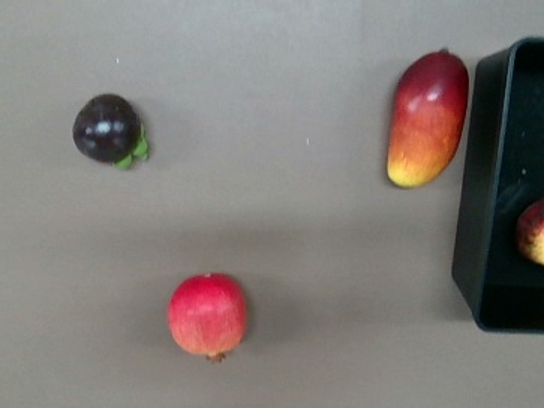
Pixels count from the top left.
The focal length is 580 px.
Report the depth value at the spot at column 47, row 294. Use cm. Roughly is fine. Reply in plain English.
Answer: In camera coordinates, the spot at column 47, row 294 has a depth of 59 cm.
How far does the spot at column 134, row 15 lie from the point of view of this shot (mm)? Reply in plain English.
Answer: From the lens, the spot at column 134, row 15 is about 537 mm away.
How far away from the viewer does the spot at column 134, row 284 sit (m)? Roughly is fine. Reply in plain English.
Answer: The camera is separated from the spot at column 134, row 284 by 0.59 m.
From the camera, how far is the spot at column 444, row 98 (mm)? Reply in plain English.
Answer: The estimated depth of the spot at column 444, row 98 from the camera is 500 mm.
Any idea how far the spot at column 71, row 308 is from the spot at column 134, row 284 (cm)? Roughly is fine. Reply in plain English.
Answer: The actual distance between the spot at column 71, row 308 and the spot at column 134, row 284 is close to 7 cm.
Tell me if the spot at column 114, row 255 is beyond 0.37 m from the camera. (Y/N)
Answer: Y
